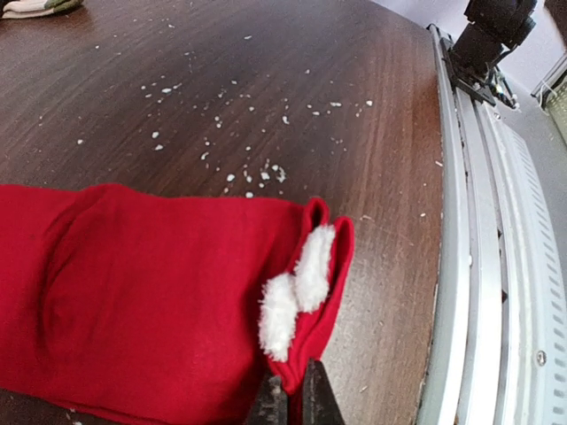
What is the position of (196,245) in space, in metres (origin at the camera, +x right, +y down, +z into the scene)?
(-0.036, 0.009, 0.108)

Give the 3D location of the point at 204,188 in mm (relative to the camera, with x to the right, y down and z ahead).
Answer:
(-40, -15, 131)

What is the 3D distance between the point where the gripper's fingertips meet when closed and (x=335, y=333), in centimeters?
2.6

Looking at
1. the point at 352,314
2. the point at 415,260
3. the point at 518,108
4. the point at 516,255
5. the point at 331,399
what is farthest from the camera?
the point at 518,108

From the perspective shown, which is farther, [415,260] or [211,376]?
[415,260]

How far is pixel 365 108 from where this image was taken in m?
0.203

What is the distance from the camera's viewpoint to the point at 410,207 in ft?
0.530

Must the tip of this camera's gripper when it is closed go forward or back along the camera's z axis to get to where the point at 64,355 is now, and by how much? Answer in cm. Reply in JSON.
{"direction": "back", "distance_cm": 2.0}

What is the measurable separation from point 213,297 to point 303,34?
0.850ft

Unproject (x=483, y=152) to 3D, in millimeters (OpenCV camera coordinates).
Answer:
(175, -62, 230)

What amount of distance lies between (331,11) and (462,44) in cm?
18.4

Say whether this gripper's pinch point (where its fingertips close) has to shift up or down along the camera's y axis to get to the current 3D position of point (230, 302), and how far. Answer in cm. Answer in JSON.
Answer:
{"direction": "up", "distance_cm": 2.4}

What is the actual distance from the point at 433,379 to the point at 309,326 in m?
0.073

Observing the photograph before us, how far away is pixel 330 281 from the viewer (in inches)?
4.10

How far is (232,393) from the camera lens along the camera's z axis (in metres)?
0.086

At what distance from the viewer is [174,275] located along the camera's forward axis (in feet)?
0.326

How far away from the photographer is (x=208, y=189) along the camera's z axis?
0.131 metres

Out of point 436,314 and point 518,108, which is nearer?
point 436,314

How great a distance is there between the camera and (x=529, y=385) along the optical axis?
4.58 inches

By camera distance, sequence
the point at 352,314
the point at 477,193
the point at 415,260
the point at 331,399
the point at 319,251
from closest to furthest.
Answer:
1. the point at 331,399
2. the point at 319,251
3. the point at 352,314
4. the point at 415,260
5. the point at 477,193

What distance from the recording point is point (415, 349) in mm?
117

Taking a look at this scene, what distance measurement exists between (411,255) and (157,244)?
0.119 meters

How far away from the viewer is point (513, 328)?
0.136m

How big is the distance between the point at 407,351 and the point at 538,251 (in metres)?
0.159

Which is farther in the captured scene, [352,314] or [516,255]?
[516,255]

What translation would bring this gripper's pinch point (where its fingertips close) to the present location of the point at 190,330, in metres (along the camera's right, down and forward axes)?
(-0.035, -0.015, -0.002)

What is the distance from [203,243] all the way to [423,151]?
0.166 metres
